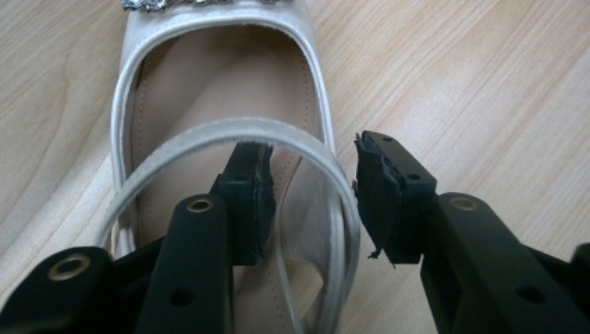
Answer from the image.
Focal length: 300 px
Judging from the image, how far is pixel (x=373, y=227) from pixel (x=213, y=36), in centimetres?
11cm
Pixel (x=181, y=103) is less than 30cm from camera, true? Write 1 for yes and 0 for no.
1
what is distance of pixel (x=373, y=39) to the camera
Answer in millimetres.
138mm
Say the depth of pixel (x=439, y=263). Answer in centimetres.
7cm
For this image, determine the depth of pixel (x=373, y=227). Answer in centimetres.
9cm
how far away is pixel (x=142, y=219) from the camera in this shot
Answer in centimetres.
12cm
